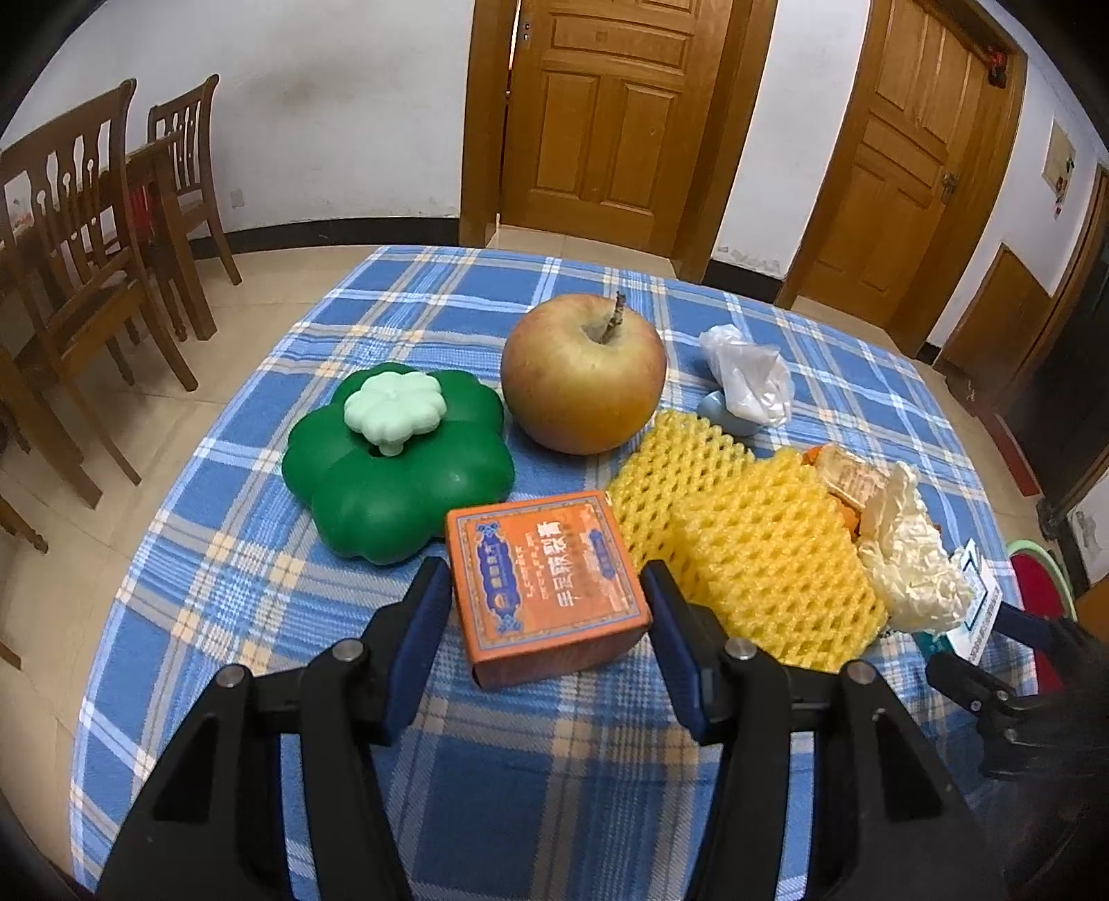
> Estimate the apple at column 583, row 364's real width, not how big it looks in the image.
~2.6 inches.
> Give me the direct distance from the green pumpkin toy at column 406, row 445 to the orange box at column 548, row 589.
~3.0 inches.
> Please report the distance between the lens and the green pumpkin toy at column 406, row 445.
~5.8 inches.
> Camera distance of the orange box at column 548, row 589?
~4.1 inches.
> Depth estimate for the apple at column 583, row 364, please.
~6.0 inches.
